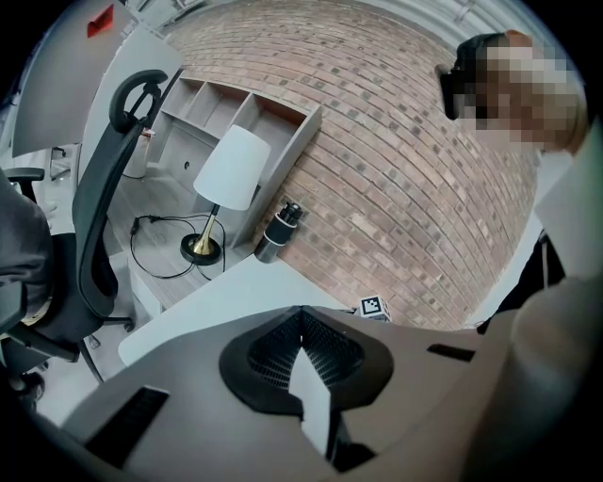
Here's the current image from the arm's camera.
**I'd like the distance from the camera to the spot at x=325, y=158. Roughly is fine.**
approximately 0.52 m

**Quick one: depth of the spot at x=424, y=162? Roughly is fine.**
approximately 0.43 m

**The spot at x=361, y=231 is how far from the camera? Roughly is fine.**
approximately 0.56 m

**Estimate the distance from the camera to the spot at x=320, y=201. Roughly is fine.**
approximately 0.56 m

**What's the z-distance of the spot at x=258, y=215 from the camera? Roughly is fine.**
approximately 0.56 m

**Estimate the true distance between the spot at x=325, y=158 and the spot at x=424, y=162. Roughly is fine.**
approximately 0.42 m

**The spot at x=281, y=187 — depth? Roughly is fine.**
approximately 0.58 m

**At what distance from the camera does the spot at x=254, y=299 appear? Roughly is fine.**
approximately 0.39 m

